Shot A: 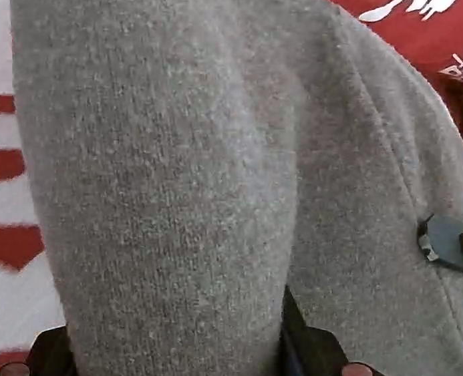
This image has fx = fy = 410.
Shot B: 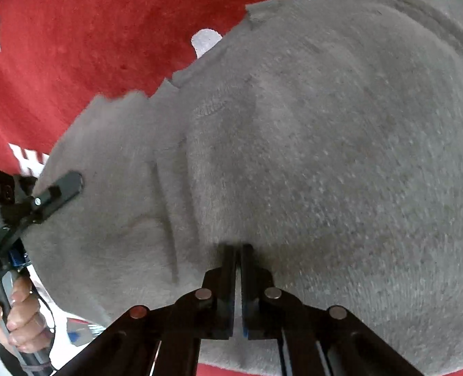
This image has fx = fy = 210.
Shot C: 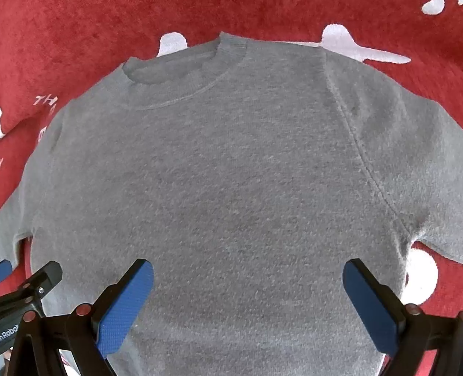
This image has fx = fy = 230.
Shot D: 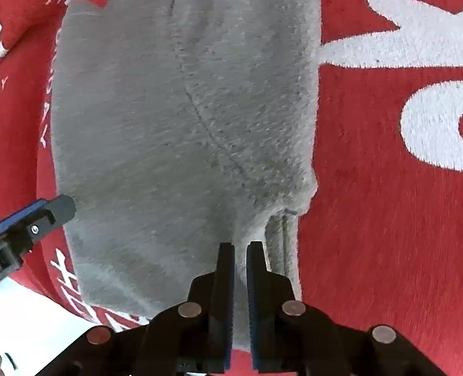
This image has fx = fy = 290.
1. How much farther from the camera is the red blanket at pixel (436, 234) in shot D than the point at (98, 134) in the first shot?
54 millimeters
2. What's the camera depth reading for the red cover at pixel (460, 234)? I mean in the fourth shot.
around 125 millimeters
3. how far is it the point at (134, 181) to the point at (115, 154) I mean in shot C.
around 39 millimeters
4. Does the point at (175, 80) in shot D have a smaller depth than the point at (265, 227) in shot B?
nope
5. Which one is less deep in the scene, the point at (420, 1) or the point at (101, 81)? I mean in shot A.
the point at (101, 81)
